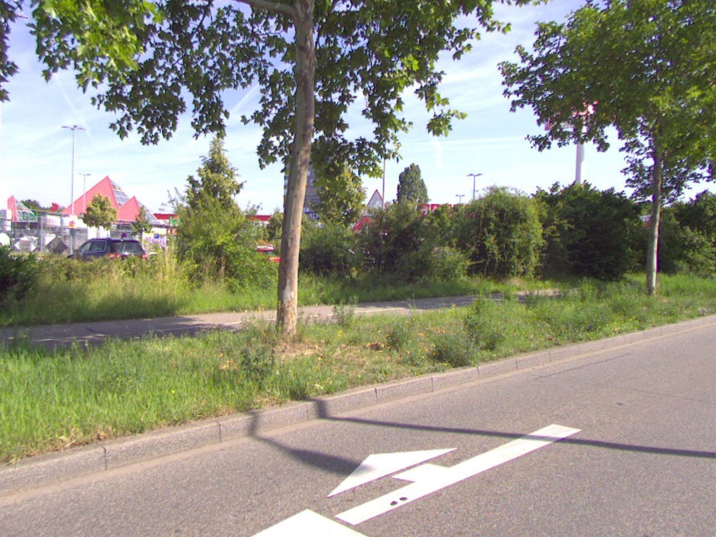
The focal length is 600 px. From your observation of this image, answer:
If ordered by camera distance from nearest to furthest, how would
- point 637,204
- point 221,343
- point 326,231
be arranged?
point 221,343 → point 326,231 → point 637,204

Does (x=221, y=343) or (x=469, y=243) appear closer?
(x=221, y=343)

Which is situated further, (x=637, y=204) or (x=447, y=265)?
(x=637, y=204)

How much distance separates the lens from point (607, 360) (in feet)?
30.7

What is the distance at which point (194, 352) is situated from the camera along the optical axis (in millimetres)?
7316

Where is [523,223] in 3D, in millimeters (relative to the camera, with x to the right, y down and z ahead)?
(6671, -1798, 25939)

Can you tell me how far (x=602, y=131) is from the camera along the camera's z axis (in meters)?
21.5

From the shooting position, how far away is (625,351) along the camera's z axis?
33.9ft

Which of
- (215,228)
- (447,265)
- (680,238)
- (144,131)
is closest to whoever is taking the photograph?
(144,131)

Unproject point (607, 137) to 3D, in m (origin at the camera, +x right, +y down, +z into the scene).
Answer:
(8.22, -4.26, 21.57)

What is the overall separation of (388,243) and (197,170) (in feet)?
29.1

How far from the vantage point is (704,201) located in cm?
5137

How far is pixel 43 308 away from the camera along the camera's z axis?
11.6 m

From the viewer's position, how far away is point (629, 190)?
111ft

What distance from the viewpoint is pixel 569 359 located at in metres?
9.34

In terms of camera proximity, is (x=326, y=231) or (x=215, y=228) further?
(x=326, y=231)

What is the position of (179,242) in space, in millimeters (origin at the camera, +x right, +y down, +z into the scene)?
(-5287, -738, 17198)

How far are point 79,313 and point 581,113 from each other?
16.2m

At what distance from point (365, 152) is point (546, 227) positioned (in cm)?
2132

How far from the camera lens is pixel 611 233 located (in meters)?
33.4

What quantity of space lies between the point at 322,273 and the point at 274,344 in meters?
11.4

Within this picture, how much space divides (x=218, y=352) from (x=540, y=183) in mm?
30642

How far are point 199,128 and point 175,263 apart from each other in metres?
7.98
